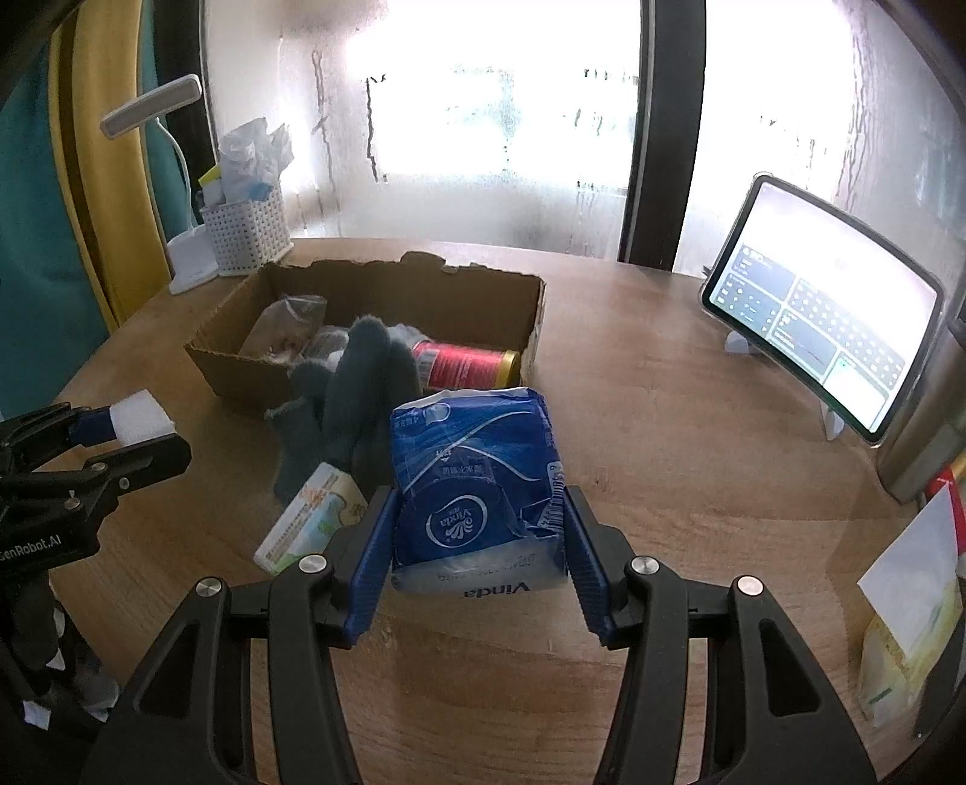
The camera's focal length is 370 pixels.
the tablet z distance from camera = 262 millimeters
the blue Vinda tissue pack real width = 50 millimeters
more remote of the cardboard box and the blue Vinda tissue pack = the cardboard box
